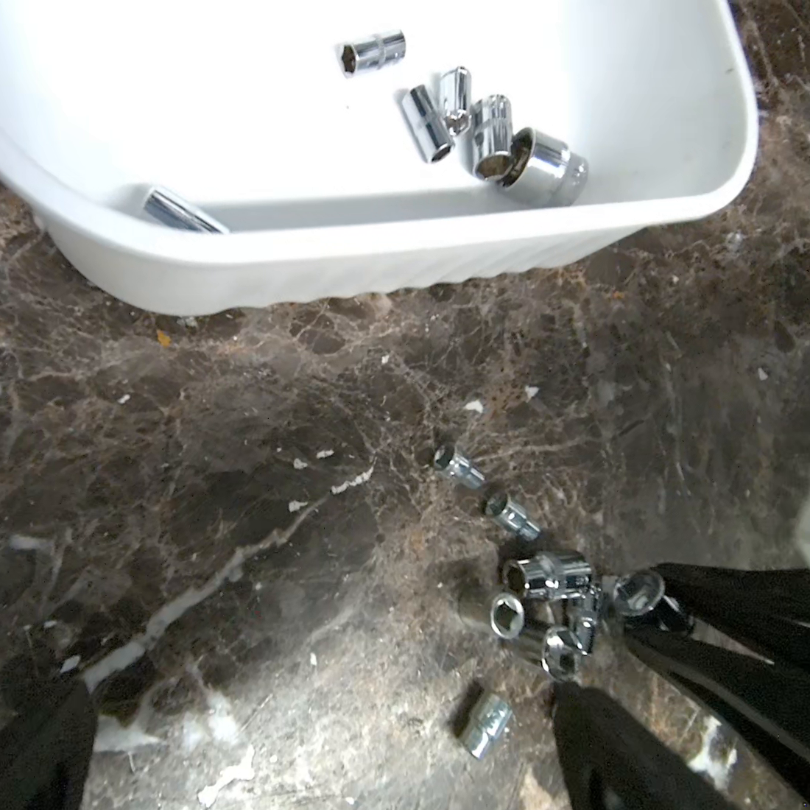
Query: With respect to the short socket seen at 425,121, is the chrome socket seen at 547,173 on the right or the left as seen in the photo?
Result: Right.
Query: Would the gripper's fingertips be short of the chrome socket seen at 547,173 after a 340 millimetres push forward?
Result: No.
Query: Would going 100 millimetres forward take the gripper's fingertips beyond the short socket seen at 425,121?
Result: No.
Query: which way vertically in the image should the gripper go to back away from the short socket seen at 425,121, down or up?
Result: Down.
